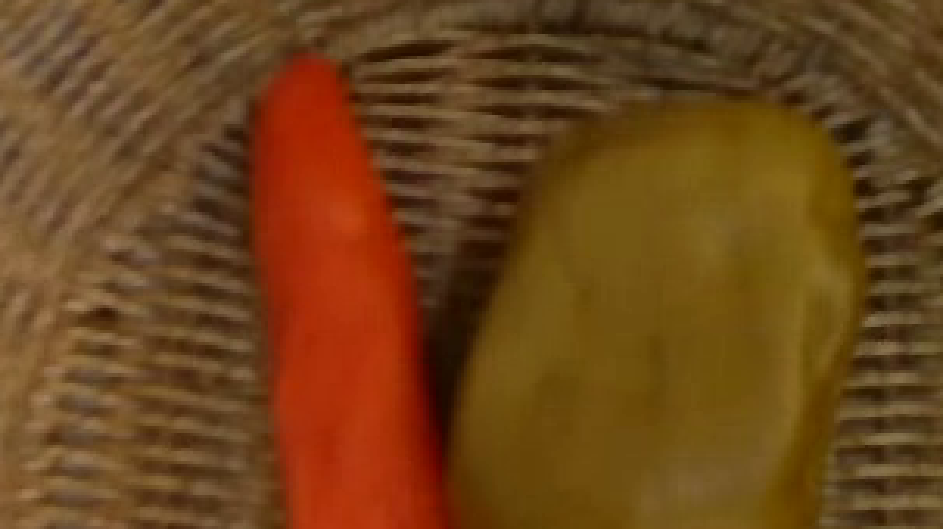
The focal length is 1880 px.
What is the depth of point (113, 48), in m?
0.34
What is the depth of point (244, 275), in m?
0.34
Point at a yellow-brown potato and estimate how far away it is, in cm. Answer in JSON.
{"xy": [652, 381], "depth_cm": 27.2}
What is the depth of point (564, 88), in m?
0.34
